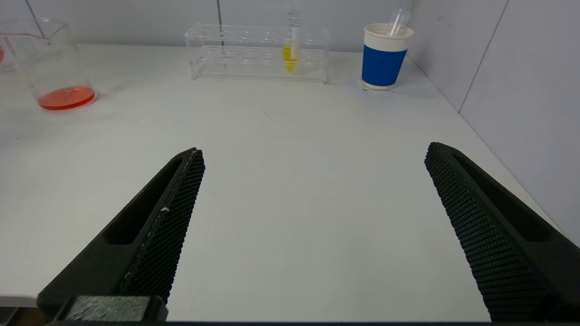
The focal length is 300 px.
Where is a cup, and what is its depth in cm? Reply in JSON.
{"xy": [385, 46], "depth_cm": 45.0}
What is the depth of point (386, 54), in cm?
45.7
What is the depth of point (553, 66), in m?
0.287
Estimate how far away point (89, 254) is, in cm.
7.3
